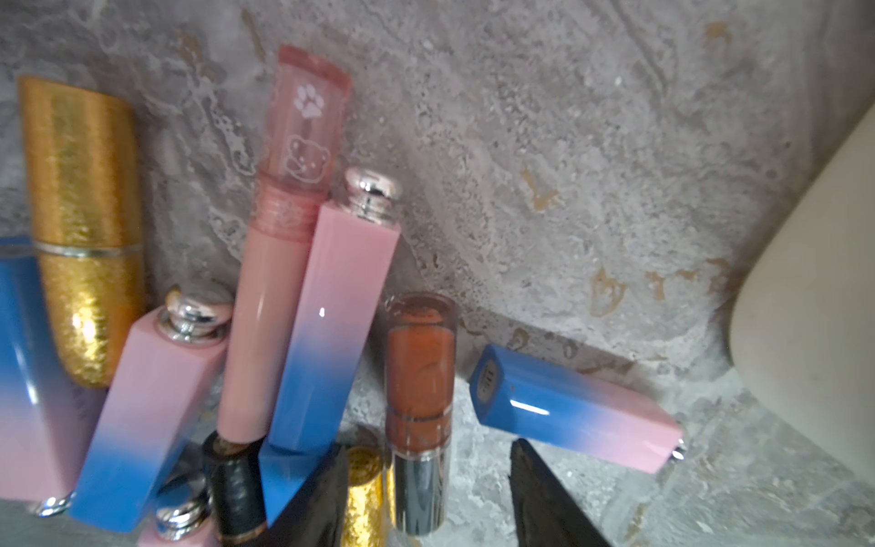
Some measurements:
The gold tube @ [364, 492] and the pink-and-blue lipstick @ [331, 332] sit about 6 cm from each other.
To grasp the pink-and-blue lipstick, the gripper must open about 2 cm.
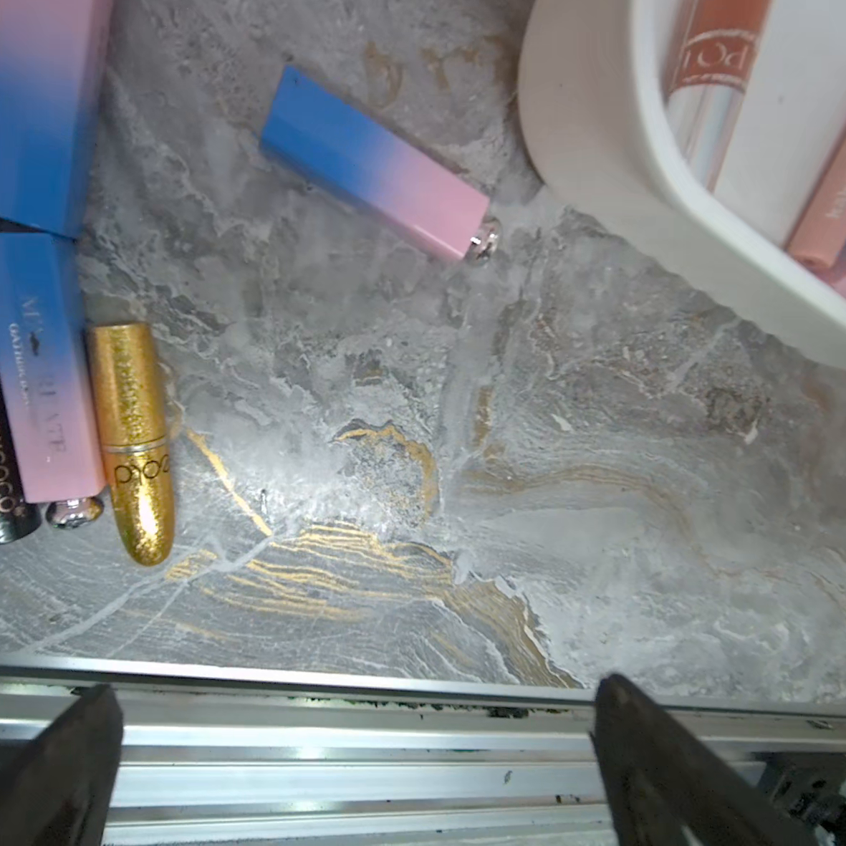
The glitter lipstick @ [132, 441] and the gradient lipstick @ [375, 161] sit about 10 cm from each other.
To grasp the gradient lipstick @ [375, 161], the gripper must open about 2 cm.
